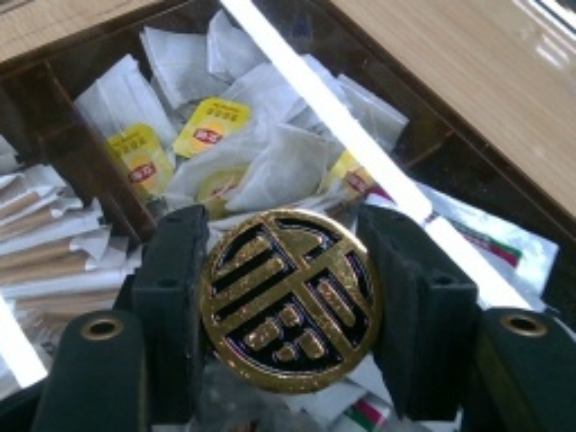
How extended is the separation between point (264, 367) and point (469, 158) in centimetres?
15.7

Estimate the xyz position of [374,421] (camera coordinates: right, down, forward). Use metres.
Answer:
(0.027, 0.066, 0.161)

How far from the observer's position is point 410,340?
0.078m

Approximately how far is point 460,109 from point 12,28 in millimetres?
274

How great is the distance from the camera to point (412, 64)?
1.028 feet

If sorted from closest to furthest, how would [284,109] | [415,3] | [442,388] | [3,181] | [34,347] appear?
[442,388] → [34,347] → [3,181] → [284,109] → [415,3]

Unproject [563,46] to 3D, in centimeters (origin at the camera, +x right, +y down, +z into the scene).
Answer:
(18.2, -11.3, 34.1)

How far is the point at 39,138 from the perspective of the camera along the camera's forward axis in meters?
0.220

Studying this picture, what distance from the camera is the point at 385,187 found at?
194 millimetres

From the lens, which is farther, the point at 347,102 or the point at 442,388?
the point at 347,102

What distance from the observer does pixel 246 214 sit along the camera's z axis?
19.6 centimetres

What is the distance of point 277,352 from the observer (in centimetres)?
8.4

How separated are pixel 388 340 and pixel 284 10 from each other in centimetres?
20.1

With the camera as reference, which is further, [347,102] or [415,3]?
[415,3]

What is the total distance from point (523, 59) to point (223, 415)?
11.71 inches

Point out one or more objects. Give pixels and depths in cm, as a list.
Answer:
- round black-and-gold knob (286, 302): 8.8 cm

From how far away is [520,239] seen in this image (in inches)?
7.39

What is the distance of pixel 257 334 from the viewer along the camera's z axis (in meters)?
0.085
